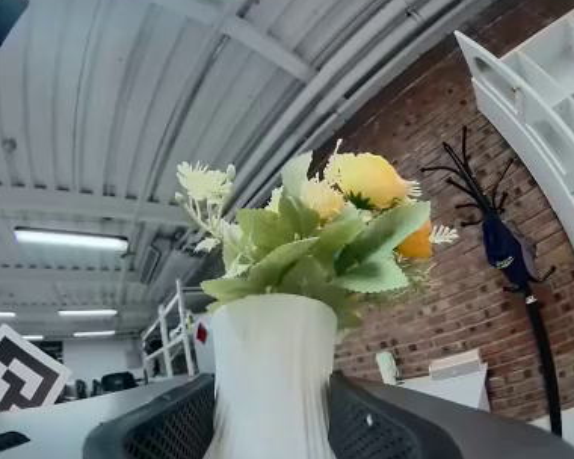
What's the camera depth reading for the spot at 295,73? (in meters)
1.45 meters
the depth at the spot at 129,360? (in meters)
3.49 meters
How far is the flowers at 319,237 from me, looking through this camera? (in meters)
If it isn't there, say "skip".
0.10 meters
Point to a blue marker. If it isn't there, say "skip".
skip
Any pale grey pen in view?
no
